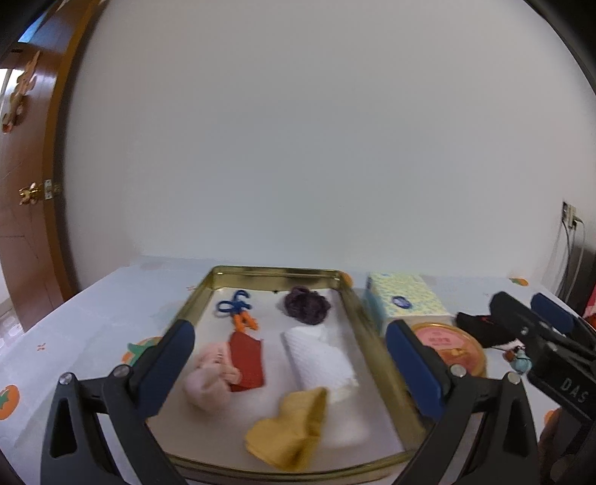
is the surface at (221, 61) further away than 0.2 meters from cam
Yep.
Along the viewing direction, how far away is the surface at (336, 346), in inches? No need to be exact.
Roughly 9 inches.
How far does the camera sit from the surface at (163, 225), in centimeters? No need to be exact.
Roughly 48 centimeters.
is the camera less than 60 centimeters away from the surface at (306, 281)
Yep.
